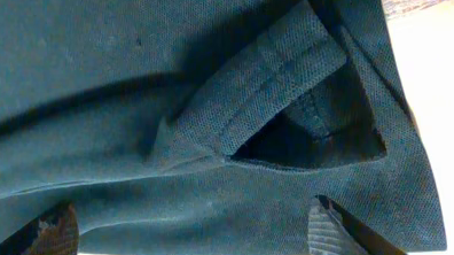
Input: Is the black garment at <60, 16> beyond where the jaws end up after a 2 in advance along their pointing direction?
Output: yes
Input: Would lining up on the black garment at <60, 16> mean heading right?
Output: no
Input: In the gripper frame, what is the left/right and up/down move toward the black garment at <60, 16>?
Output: left by 2.2 in and up by 1.4 in
